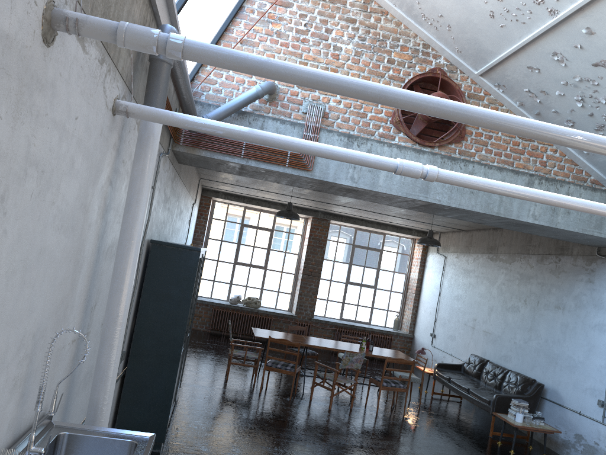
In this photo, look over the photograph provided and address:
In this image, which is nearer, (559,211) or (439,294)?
(559,211)

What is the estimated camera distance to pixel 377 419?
871 centimetres

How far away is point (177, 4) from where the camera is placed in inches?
183

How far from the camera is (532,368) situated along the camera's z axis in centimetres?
968

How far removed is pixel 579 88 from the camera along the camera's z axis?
610cm

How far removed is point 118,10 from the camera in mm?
3010

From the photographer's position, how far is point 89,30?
2.07 metres

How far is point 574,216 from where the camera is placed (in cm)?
728

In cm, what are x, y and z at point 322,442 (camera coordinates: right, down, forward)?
(26, 290, 710)

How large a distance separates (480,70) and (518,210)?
194 centimetres

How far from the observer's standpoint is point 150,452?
290 centimetres

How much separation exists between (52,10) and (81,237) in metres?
1.47

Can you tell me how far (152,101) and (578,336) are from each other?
26.2 ft

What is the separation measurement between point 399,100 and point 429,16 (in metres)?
5.05

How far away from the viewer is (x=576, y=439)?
8.27 m

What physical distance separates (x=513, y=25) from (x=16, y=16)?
549 centimetres

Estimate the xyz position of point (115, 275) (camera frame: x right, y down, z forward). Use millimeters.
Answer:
(-1248, 317, 3496)

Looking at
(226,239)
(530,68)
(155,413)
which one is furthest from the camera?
(226,239)

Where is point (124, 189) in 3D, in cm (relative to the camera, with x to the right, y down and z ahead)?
(-140, -30, 411)

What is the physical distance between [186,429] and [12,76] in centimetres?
573

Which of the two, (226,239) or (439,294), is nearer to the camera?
(439,294)

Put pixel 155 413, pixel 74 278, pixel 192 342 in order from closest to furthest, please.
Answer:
pixel 74 278, pixel 155 413, pixel 192 342

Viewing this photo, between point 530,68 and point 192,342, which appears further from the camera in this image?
point 192,342
